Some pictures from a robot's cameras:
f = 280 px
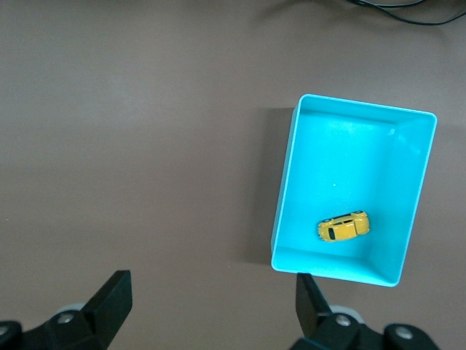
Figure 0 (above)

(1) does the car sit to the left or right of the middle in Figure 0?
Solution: right
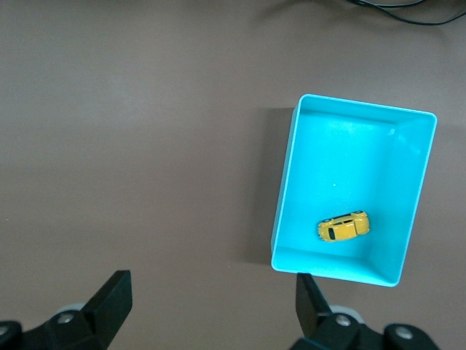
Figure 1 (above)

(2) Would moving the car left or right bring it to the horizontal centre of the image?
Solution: left
